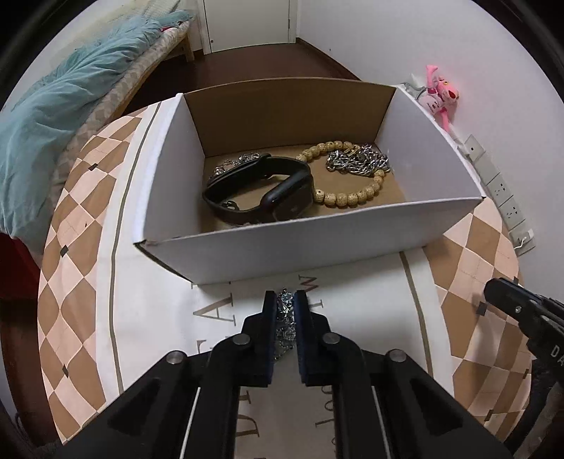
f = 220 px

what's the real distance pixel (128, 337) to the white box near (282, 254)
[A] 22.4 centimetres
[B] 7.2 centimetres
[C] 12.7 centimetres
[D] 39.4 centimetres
[C]
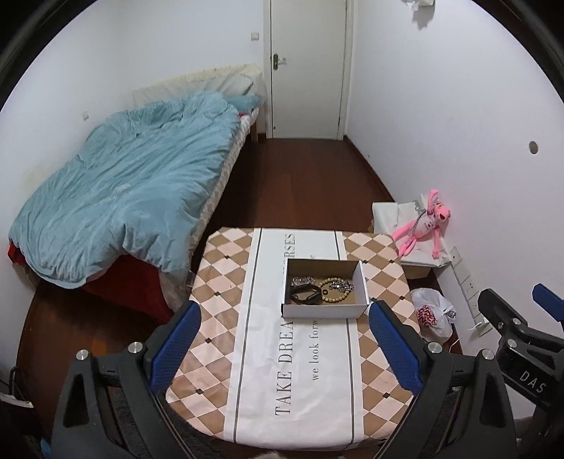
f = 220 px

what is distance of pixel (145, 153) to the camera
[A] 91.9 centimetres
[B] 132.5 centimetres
[A]
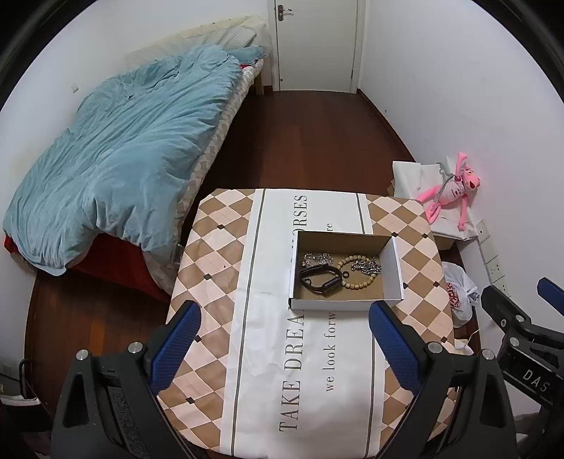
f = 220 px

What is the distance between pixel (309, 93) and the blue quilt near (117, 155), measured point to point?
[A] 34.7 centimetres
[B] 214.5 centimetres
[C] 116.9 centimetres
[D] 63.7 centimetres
[B]
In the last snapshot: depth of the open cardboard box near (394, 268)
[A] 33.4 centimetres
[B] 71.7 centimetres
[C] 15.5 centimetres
[A]
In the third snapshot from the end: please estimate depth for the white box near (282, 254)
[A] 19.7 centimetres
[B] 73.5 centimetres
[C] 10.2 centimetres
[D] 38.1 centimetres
[C]
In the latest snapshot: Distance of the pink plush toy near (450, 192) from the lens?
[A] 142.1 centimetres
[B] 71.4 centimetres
[B]
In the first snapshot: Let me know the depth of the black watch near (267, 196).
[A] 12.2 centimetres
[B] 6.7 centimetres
[A]
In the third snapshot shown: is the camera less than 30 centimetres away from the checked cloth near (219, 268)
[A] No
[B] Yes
[A]
